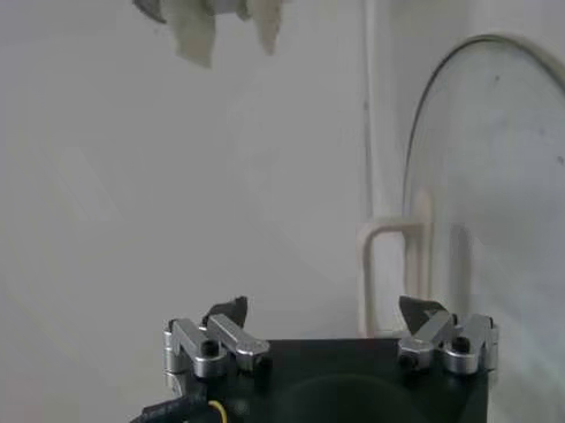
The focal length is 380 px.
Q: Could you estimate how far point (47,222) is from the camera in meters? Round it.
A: Somewhere near 0.66 metres.
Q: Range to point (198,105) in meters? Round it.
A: Its depth is about 0.60 metres.
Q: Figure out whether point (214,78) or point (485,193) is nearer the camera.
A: Looks like point (485,193).
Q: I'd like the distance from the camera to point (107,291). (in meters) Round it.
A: Roughly 0.67 metres.
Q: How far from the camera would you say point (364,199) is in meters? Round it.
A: Maybe 0.61 metres.
